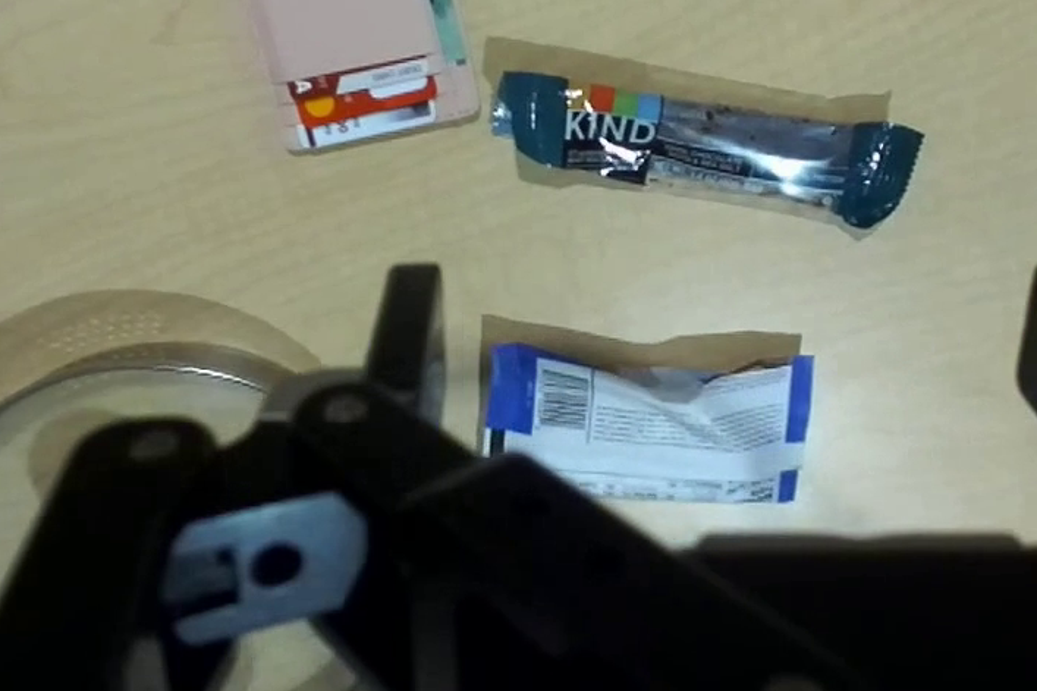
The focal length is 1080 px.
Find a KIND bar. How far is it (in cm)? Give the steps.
Location: (640, 138)
Opposite edges: (698, 190), (710, 103)
Size in pixels = √((710 − 698)² + (190 − 103)²) = 88 px
True size ≈ 3.6 cm
Depth = focal length × true size / size in pixels = 1080 × 3.6 / 88 = 44.2 cm
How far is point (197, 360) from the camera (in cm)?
44.3
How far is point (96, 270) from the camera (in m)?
0.435
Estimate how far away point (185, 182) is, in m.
0.427
